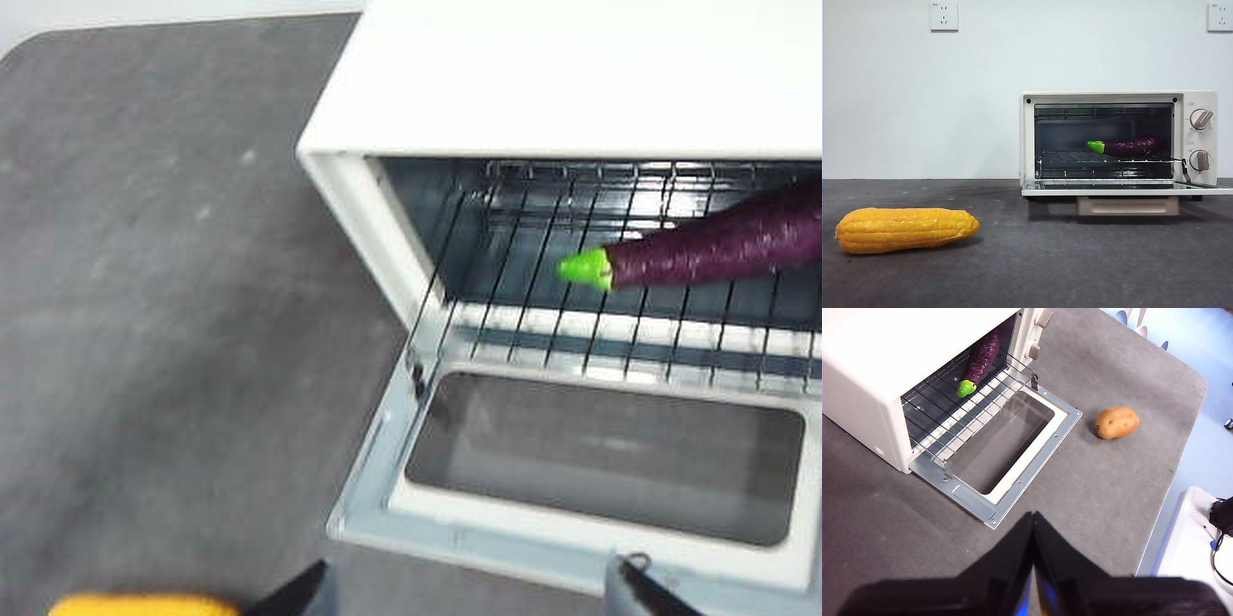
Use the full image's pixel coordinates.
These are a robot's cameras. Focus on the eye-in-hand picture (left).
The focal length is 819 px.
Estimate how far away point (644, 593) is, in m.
0.12
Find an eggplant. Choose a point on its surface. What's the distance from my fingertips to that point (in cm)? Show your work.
Where the fingertips would meet: at (476, 578), depth ≈ 13.4 cm
Eggplant: at (737, 237), depth ≈ 42.7 cm
Forward = object depth - fingertip depth = 42.7 - 13.4 = 29.3 cm
Right of the fingertips ≈ 13.5 cm
Down from the fingertips ≈ -12.1 cm
Straight-line distance = √(forward² + right² + down²) = √(29.3² + 13.5² + (-12.1)²) = 34.5 cm
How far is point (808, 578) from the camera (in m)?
0.41
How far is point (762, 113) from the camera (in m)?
0.34
